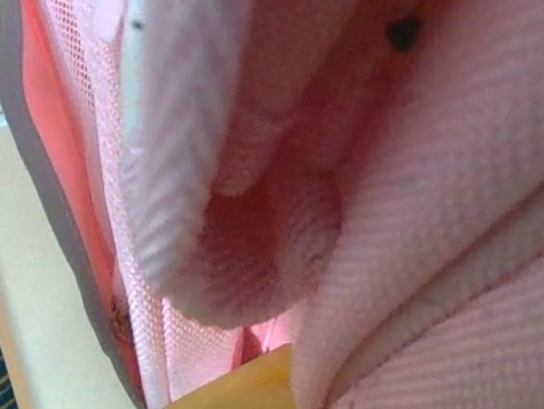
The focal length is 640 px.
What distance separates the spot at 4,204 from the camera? 74.0 centimetres
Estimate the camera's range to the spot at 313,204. 6.6 centimetres
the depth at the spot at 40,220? 74.8 centimetres
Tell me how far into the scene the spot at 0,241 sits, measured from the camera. 73.1 centimetres
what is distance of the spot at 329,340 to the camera 6.5 centimetres
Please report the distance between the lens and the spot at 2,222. 73.6 centimetres
